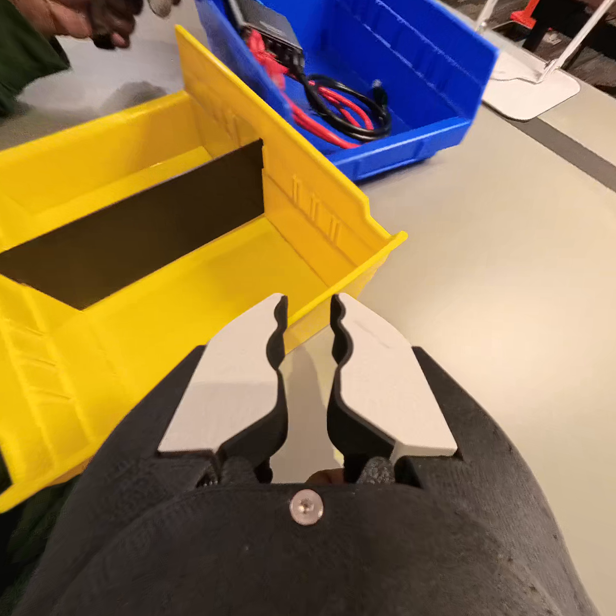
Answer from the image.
**Compare the depth of the spot at (55,383) and the spot at (222,316); which is closer to the camera?**
the spot at (55,383)

**What depth would a depth sensor at the camera report for the spot at (166,426)?**
0.068 m

**Compare the depth of the spot at (592,495) and the spot at (569,28). Which is farther?**
the spot at (569,28)

**Distance of the spot at (367,388) from the lens?**
0.077 m

**Is the gap between the camera and the spot at (11,220) smaller than 0.5 m?**
yes

